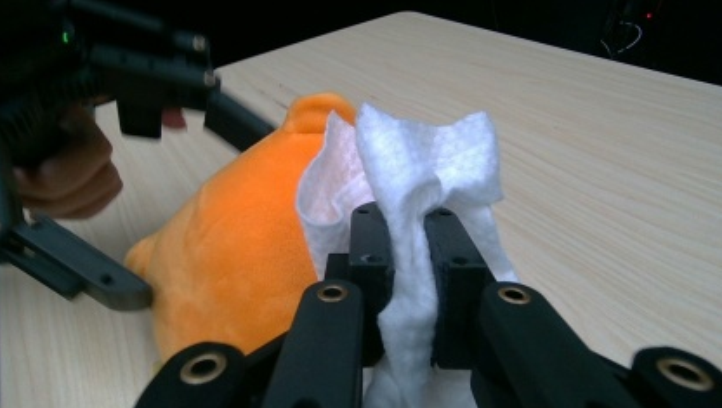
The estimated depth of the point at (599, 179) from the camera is 28 cm.
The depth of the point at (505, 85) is 41 cm.
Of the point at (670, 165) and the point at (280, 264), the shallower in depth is the point at (280, 264).
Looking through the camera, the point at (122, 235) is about 27 cm away.
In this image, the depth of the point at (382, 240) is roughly 8 cm.
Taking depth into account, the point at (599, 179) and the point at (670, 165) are 6 cm apart.
